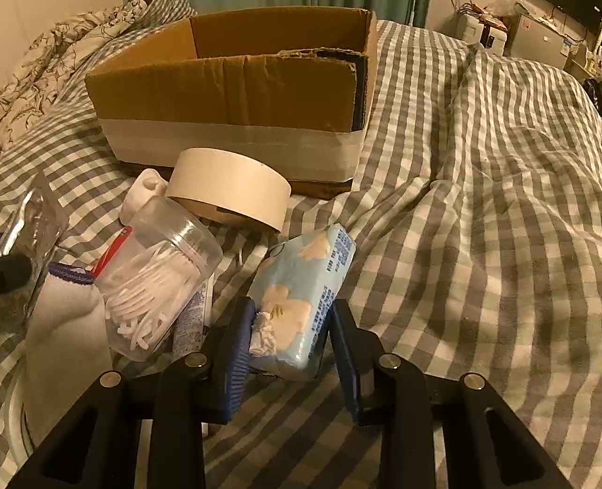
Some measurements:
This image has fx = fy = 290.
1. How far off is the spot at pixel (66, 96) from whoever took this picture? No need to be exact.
11 inches
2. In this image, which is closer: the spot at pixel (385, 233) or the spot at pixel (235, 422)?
The spot at pixel (235, 422)
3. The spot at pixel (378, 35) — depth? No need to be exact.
15 inches
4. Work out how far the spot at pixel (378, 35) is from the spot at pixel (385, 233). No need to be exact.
16 inches
